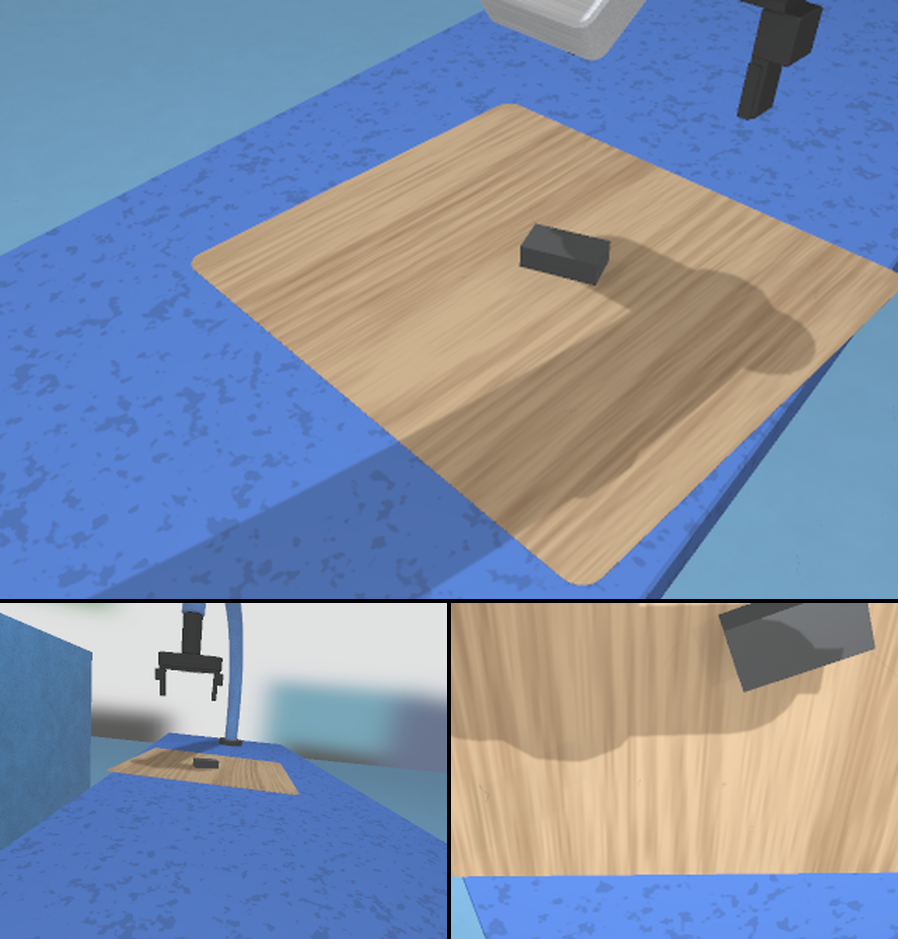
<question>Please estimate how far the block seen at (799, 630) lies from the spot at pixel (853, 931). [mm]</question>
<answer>212</answer>
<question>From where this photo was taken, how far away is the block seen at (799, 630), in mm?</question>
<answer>218</answer>
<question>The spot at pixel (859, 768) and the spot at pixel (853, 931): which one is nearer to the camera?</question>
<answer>spot at pixel (859, 768)</answer>
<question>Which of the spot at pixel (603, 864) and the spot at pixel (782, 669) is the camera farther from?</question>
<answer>spot at pixel (603, 864)</answer>
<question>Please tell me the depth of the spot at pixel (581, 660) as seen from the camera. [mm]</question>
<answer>238</answer>
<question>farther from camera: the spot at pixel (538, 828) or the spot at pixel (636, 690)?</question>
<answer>spot at pixel (538, 828)</answer>
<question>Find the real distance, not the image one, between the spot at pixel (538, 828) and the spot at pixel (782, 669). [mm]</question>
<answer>147</answer>
